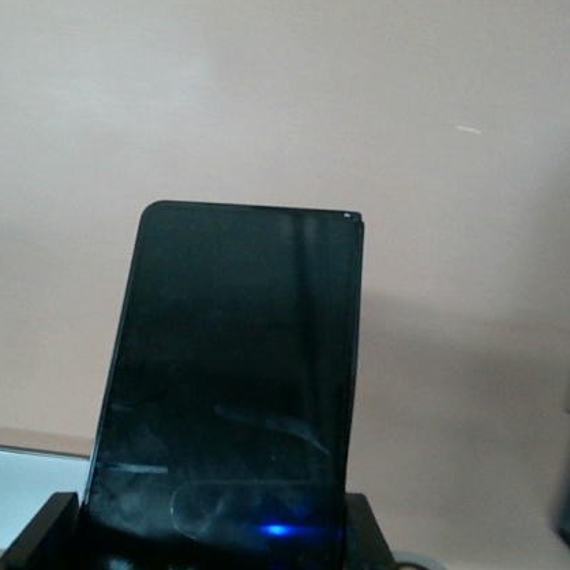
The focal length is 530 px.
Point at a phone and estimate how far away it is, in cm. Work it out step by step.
Position in the image: (212, 525)
Endpoints: (99, 421), (348, 437)
Size in the image = sqrt((348 - 99)^2 + (437 - 421)^2) = 250 px
True size: about 6.7 cm
Distance = focal length * true size / size in the image = 530 * 6.7 / 250 = 14.2 cm
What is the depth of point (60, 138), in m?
0.386
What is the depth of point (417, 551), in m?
0.453
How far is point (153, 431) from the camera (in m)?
0.141
